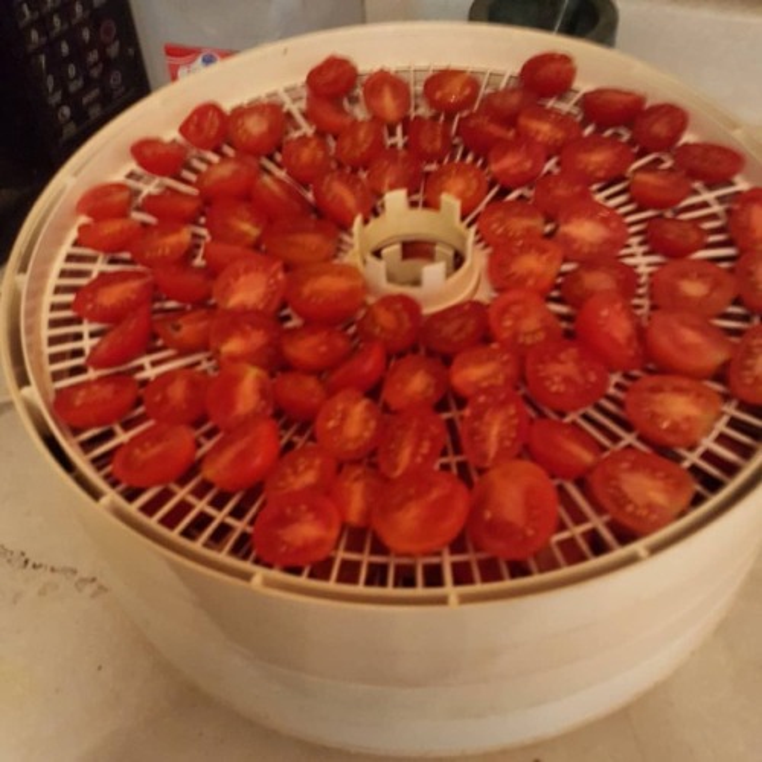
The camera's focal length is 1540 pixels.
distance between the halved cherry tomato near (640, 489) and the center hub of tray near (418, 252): 15.1 centimeters
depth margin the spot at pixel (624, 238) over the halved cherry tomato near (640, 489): 7.9 centimeters
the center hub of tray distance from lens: 61.1 centimeters
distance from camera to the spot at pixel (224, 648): 52.3 centimeters
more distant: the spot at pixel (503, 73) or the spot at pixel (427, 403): The spot at pixel (503, 73)
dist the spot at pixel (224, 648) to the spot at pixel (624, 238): 21.7 centimeters
